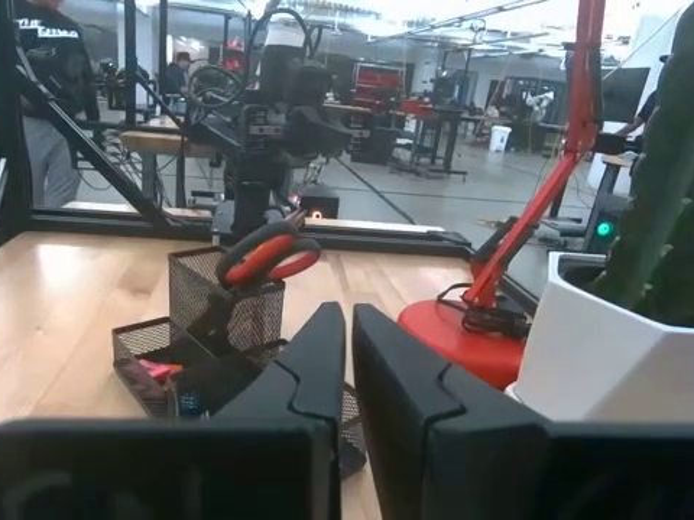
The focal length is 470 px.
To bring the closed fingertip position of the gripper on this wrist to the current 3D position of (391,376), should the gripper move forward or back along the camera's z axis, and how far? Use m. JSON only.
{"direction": "back", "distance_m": 0.035}

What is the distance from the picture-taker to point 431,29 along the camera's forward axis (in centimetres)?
434.0

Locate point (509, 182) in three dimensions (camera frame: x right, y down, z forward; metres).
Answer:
(1.571, -0.755, 4.735)

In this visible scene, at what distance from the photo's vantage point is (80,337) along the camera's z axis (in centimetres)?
42.5

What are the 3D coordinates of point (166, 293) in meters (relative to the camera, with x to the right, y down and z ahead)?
(-0.215, 0.041, 0.542)

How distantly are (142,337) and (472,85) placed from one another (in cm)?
468.0

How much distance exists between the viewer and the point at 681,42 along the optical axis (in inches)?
12.29

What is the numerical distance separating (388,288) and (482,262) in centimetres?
16.9

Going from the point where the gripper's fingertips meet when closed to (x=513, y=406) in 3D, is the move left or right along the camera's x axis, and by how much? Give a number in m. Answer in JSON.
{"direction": "right", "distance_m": 0.023}

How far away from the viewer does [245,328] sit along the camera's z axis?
35.2 centimetres

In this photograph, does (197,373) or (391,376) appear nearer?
(391,376)

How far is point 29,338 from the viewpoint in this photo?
0.409 meters

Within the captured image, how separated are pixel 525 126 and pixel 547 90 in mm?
374

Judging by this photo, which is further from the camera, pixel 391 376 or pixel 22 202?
pixel 22 202

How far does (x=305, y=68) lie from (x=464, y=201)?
13.803 ft

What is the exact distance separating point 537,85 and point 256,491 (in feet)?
17.162

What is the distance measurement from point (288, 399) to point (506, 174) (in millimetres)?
5036

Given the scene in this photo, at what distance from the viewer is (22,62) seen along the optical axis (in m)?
0.595

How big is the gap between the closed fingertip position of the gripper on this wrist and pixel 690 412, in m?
0.307

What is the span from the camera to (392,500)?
0.253 feet

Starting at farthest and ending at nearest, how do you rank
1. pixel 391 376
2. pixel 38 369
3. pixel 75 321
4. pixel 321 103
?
pixel 321 103, pixel 75 321, pixel 38 369, pixel 391 376

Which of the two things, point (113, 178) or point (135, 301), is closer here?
point (135, 301)

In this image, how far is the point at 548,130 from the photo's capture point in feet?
15.524

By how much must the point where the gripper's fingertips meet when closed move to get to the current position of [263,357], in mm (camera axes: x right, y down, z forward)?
(-66, 59, 257)

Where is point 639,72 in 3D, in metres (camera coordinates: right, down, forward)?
(2.195, -1.412, 3.726)

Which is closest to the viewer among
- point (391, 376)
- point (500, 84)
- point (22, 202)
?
point (391, 376)

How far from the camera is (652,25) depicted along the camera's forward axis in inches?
158.77
